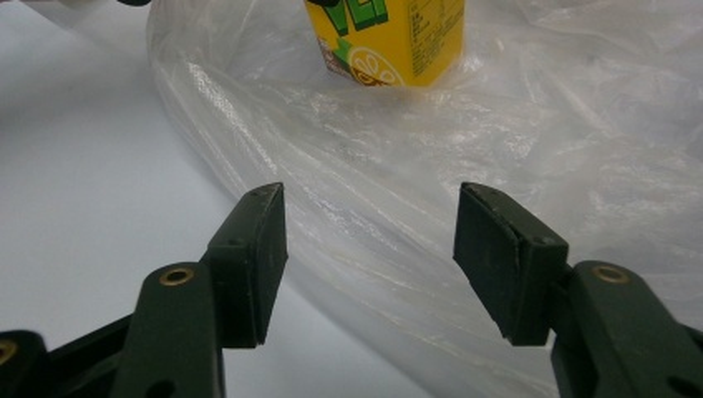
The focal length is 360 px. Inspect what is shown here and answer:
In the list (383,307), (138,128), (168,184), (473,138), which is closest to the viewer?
(383,307)

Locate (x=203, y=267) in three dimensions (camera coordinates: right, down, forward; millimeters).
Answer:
(-28, 13, 69)

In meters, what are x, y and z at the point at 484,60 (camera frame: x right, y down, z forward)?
(0.069, -0.071, 0.183)

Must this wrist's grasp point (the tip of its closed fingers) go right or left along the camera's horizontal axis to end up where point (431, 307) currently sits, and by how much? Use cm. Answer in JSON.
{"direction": "right", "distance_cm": 2.2}

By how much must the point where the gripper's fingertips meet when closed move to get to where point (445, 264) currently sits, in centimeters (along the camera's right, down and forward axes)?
(2.9, 2.0, 3.2)

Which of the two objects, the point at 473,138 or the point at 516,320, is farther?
the point at 473,138

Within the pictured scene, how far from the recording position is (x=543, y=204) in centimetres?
14.7

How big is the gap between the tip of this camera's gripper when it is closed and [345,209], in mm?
55

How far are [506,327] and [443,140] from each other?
0.359 ft

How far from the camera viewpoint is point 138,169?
8.19 inches

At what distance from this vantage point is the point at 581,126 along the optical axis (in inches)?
6.16

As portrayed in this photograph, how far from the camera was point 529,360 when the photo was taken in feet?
0.405

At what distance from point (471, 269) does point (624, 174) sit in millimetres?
100

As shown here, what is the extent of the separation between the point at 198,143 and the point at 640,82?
22.3 cm

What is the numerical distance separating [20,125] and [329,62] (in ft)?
0.762

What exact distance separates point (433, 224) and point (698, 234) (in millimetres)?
93

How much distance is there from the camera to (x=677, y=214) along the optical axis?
0.437ft

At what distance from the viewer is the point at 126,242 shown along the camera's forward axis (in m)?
0.186

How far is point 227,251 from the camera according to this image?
0.226 feet

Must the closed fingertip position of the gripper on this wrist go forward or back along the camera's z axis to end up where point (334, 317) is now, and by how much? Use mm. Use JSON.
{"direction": "forward", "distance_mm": 33}

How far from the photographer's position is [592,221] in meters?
0.139

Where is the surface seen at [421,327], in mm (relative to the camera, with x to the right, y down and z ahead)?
(27, 49, 136)

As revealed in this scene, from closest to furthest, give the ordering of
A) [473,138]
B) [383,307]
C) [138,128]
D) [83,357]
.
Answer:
1. [83,357]
2. [383,307]
3. [473,138]
4. [138,128]

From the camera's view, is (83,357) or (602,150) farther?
(602,150)

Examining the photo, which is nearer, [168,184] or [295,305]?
[295,305]

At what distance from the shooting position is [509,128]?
0.164 metres

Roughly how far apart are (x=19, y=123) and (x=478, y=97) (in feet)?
1.019
